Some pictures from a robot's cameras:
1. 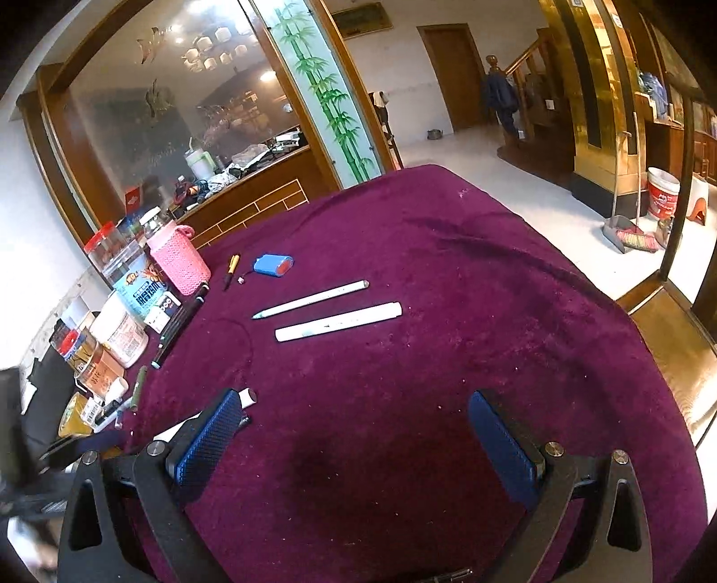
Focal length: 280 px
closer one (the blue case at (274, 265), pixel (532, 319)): pixel (532, 319)
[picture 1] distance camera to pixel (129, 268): 0.387 m
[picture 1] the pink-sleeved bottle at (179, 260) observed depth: 0.430 m
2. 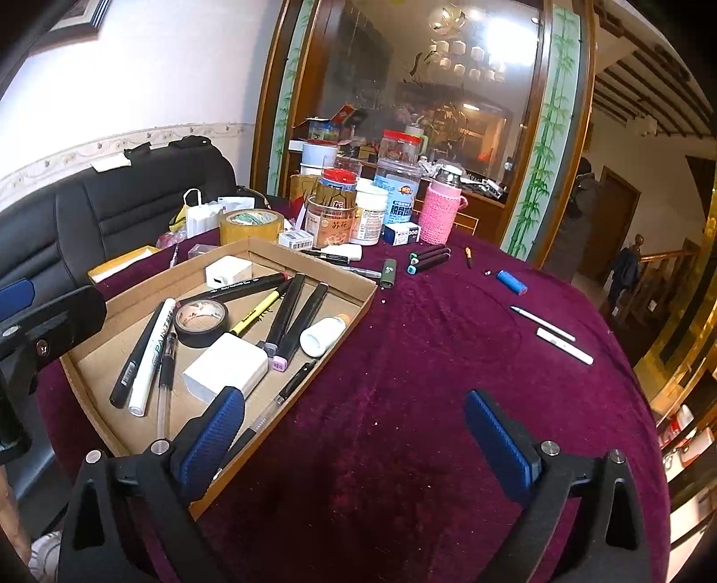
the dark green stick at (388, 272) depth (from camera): 0.417 m
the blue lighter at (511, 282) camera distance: 0.500 m
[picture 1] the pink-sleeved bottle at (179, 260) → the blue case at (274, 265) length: 0.212 m
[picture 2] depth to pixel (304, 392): 0.224 m
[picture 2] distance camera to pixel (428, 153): 1.246 m
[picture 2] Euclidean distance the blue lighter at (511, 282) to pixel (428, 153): 1.069 m
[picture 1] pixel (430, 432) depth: 0.158 m
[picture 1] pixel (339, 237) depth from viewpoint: 0.401 m
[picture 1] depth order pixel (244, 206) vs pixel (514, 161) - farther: pixel (514, 161)
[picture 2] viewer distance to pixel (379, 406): 0.227 m
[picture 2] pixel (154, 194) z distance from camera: 0.901 m
